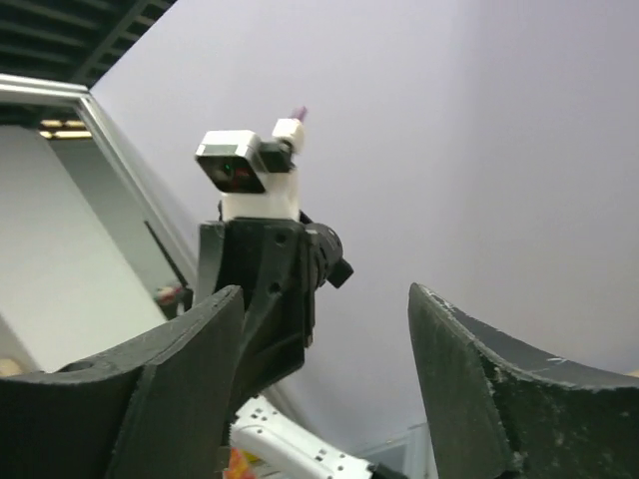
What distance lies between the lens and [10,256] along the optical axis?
2.356 m

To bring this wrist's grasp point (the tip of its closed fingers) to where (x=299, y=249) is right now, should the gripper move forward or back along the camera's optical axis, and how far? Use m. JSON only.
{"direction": "forward", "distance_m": 0.103}

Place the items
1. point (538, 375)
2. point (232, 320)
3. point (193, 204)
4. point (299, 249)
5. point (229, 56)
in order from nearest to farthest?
point (538, 375), point (232, 320), point (299, 249), point (229, 56), point (193, 204)

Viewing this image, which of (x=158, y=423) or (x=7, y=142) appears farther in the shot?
(x=7, y=142)

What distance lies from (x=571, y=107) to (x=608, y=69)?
2.47 inches

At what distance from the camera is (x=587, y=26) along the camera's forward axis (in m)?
0.537

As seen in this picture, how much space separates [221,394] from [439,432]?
0.212 ft

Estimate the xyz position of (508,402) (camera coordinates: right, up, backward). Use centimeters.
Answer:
(3.1, -2.7, -6.6)

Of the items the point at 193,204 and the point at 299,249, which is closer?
the point at 299,249

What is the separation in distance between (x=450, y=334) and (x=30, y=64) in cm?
385.7

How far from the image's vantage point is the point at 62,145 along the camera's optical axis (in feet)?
9.633

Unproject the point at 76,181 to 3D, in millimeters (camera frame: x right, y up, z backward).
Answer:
(-1871, 481, -2897)

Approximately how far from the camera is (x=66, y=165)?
2.894 meters

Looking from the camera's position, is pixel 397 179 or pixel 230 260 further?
pixel 397 179

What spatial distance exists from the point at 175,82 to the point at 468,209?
57.4 centimetres

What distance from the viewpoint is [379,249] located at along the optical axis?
704 millimetres

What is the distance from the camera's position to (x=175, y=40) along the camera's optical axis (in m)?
0.701

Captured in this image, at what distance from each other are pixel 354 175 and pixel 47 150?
121.42 inches

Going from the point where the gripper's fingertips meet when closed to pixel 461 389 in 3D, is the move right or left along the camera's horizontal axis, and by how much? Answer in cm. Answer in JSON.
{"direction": "right", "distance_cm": 3.2}

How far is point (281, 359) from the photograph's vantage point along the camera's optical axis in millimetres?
261

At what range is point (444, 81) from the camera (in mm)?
603

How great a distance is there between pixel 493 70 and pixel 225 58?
44.6cm

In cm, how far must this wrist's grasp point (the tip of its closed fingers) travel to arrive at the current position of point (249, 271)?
13.1

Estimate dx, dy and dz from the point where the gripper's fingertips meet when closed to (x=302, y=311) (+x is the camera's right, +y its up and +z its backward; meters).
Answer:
(-0.015, -0.026, -0.112)

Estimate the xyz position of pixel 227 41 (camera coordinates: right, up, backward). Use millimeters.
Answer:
(-174, 354, -676)

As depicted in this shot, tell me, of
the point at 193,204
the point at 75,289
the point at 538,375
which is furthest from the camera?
the point at 75,289

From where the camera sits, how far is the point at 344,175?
684 mm
